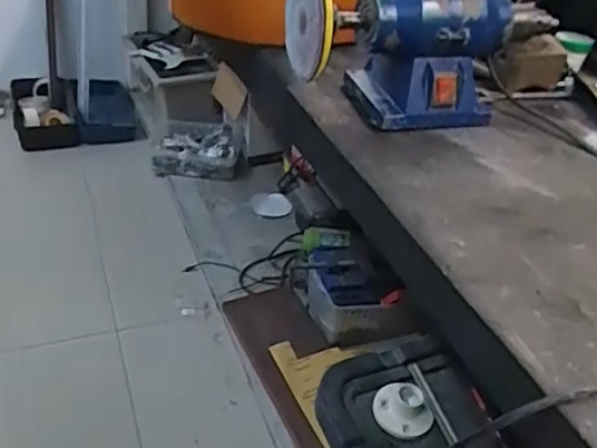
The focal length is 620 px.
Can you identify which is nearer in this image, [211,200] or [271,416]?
[271,416]

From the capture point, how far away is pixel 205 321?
1.48 meters

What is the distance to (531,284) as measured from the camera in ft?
1.63

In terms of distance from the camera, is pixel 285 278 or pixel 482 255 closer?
pixel 482 255

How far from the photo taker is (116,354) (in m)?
1.35

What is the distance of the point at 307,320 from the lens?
142.2 centimetres

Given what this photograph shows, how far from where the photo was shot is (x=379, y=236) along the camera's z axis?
1.43m

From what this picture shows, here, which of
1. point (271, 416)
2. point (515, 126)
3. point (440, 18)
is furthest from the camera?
point (271, 416)

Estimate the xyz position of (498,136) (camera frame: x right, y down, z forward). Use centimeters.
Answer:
(23.1, -10.1, 72.1)

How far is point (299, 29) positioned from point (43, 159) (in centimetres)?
162.3

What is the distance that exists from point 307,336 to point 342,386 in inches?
20.46

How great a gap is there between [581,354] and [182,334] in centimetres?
111.0

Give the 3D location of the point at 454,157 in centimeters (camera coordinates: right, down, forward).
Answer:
(16.5, -7.0, 66.1)

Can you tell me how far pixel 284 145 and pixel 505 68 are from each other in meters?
1.21

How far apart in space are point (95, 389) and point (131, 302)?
329 mm

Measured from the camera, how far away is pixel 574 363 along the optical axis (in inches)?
17.14

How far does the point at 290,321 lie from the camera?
1448 mm

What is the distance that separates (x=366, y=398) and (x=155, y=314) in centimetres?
76.3

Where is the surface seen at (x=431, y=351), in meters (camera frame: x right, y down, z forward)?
(0.203, 0.194, 0.951)

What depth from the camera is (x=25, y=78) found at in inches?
98.40

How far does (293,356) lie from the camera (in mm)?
1367

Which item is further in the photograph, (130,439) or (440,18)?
(130,439)

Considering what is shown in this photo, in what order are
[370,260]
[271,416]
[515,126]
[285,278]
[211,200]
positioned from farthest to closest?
[211,200] → [285,278] → [370,260] → [271,416] → [515,126]
